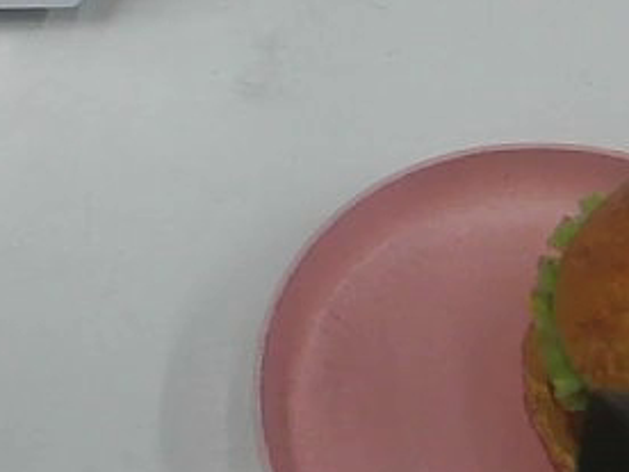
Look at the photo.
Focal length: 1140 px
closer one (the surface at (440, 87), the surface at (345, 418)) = surface at (345, 418)
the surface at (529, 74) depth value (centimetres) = 50.5
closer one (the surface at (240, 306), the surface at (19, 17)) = surface at (240, 306)
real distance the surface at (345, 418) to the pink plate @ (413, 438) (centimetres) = 2.4
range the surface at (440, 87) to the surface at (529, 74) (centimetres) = 4.0
